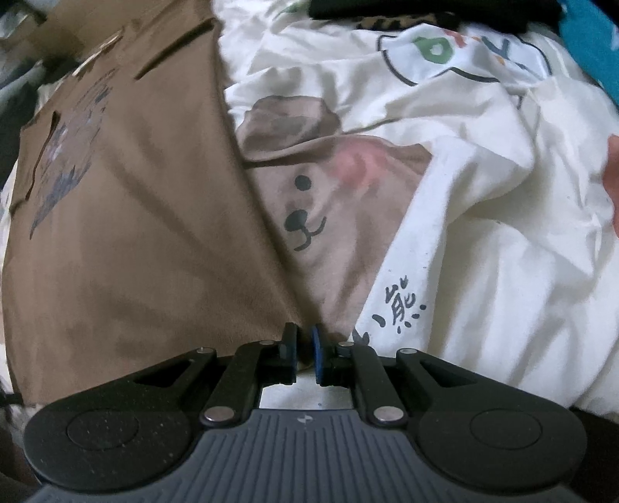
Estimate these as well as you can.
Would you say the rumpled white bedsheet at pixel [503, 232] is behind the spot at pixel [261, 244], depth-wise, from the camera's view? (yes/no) No.
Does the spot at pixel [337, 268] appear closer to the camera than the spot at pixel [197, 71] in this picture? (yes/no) Yes.
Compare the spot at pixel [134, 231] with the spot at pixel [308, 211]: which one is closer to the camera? The spot at pixel [308, 211] is closer to the camera.
